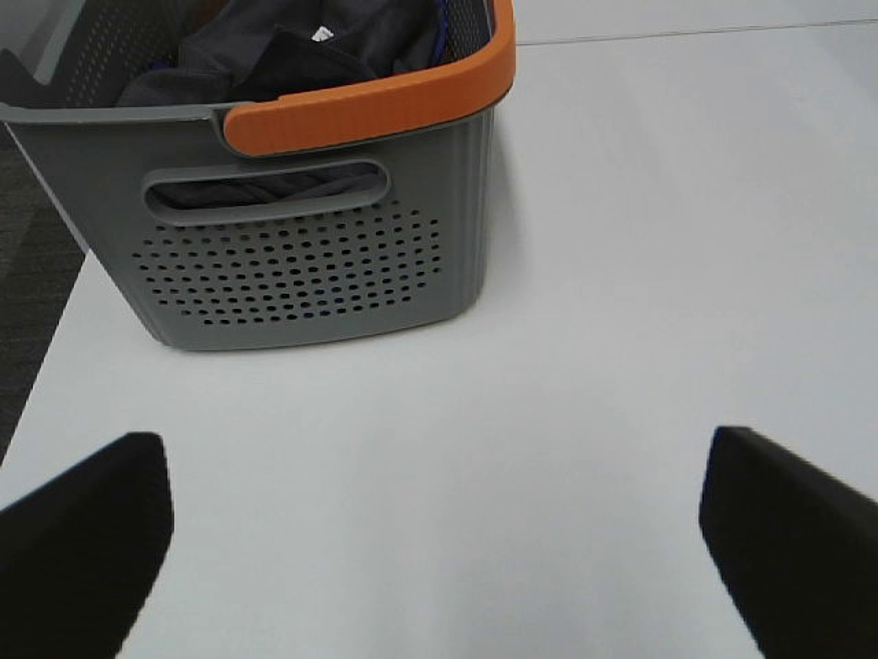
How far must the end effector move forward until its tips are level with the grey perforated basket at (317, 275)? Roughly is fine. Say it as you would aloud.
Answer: twenty-seven centimetres
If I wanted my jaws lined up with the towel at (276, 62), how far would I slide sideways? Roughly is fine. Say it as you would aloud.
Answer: eleven centimetres left
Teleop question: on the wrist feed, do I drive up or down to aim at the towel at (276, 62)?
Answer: up
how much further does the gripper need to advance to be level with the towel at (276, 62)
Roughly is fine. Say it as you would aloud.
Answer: forty-two centimetres
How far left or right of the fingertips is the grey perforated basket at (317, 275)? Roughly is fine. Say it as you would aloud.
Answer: six centimetres left
